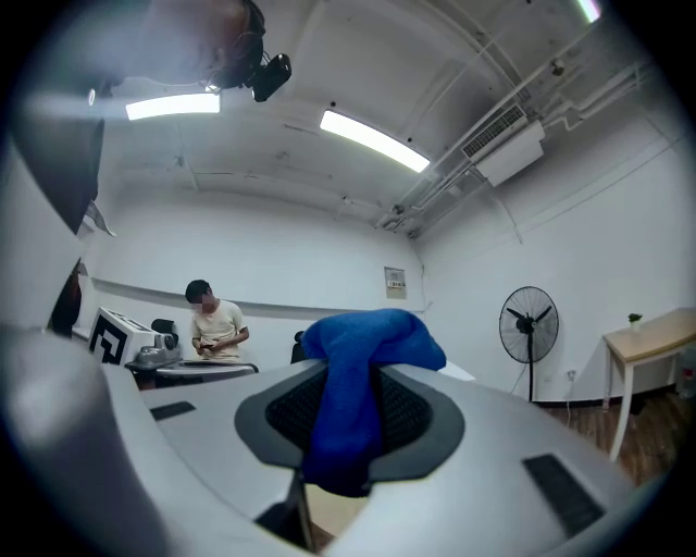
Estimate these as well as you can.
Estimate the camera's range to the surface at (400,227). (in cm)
about 307.1 cm

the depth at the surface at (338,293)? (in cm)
about 230.5 cm

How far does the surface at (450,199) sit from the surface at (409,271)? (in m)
about 1.480 m

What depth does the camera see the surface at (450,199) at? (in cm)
about 241.1 cm

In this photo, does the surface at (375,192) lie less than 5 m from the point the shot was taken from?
yep

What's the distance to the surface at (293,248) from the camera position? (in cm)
about 221.1 cm

